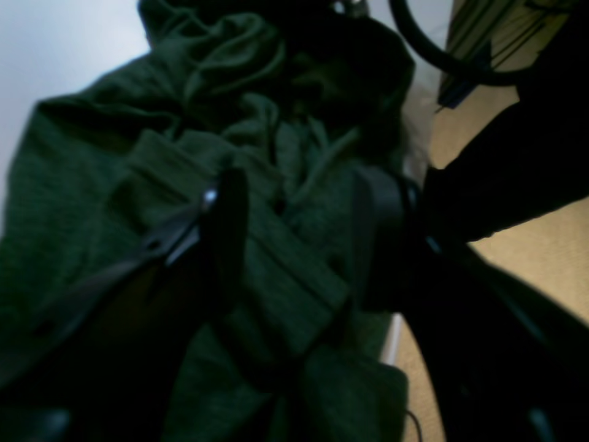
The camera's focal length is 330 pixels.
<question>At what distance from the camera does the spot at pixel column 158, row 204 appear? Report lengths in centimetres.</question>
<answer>15.9 cm.</answer>
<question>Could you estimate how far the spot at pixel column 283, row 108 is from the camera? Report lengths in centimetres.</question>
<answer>22.4 cm.</answer>
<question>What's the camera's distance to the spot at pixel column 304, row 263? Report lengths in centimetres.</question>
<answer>16.5 cm.</answer>
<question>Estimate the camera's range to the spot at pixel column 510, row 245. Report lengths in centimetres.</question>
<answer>115.1 cm.</answer>
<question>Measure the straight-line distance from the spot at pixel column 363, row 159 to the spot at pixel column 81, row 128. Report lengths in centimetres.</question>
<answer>17.3 cm.</answer>
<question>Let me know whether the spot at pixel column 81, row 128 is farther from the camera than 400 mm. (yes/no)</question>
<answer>No.</answer>
